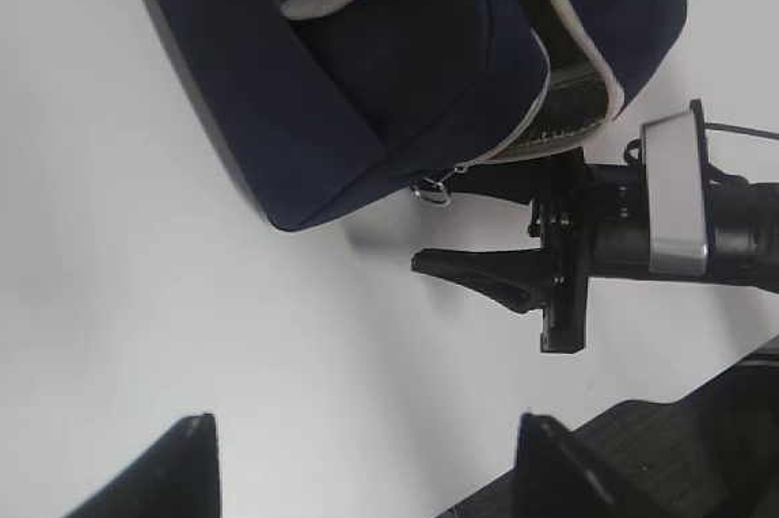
**remaining fingertip advance to the bag at (x=339, y=109)? Use cm.**
21.1 centimeters

**How far laterally do the gripper fingers have to travel to be aligned with the bag at (x=339, y=109)? Use cm.**
left: 0.6 centimeters

**Please tell me how far I should go up or down in the gripper's own frame to center on the bag at (x=339, y=109). Use cm.**
up: 3.9 centimeters

